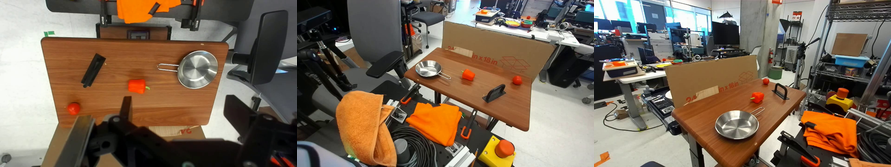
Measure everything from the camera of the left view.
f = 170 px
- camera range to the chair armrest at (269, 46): 56.3 centimeters
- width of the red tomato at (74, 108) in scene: 4.4 centimeters
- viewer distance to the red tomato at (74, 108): 58.7 centimeters
